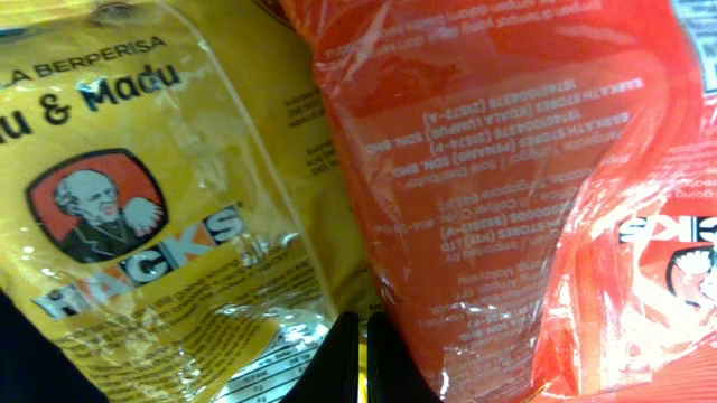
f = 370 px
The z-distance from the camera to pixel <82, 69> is 69 mm.
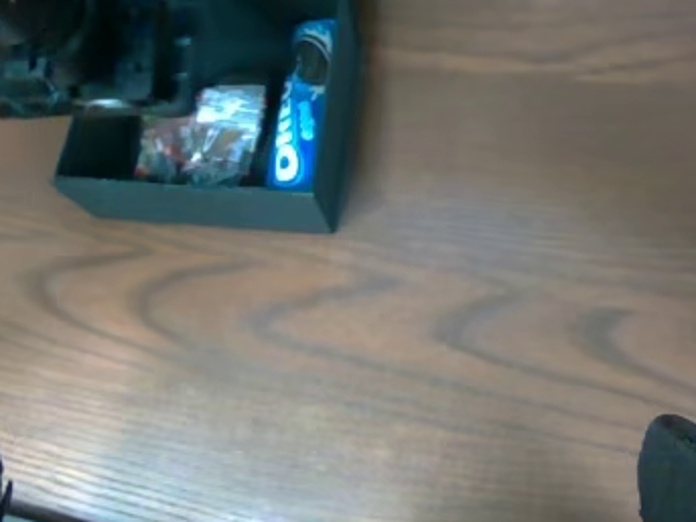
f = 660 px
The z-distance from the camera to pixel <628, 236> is 474 mm.
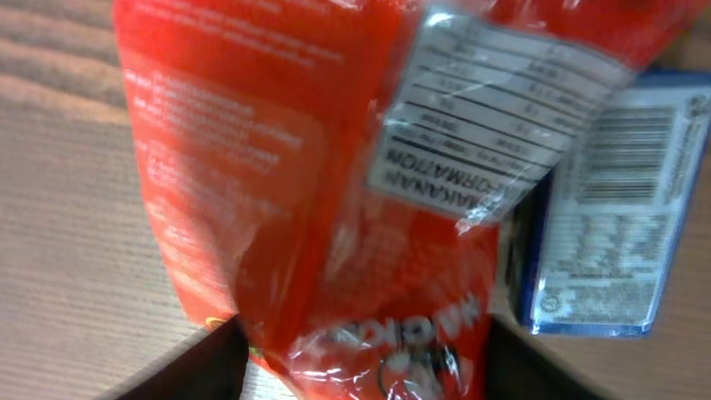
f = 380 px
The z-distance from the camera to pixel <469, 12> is 68 mm.
